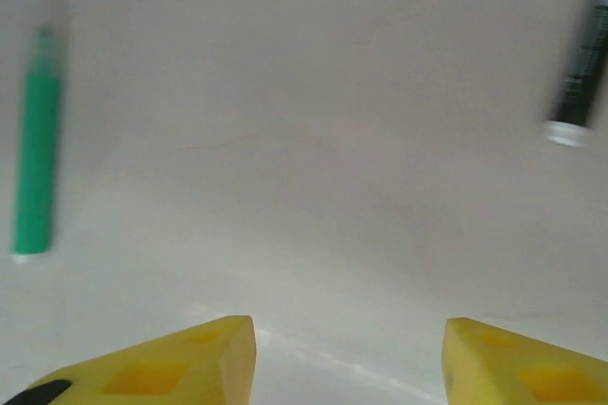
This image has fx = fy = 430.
From the camera's view, which of the two is not the leftmost: the green pen near (x=39, y=126) or the black marker near (x=567, y=129)?
A: the green pen
B: the black marker
B: the black marker
Which side should I shove the green pen near (x=39, y=126) from, left or right, so it slides out of the frame across the more distant side edge?
A: right
B: left
B: left
Of left or right, which half of the picture contains the black marker near (x=567, y=129)?
A: left
B: right
B: right
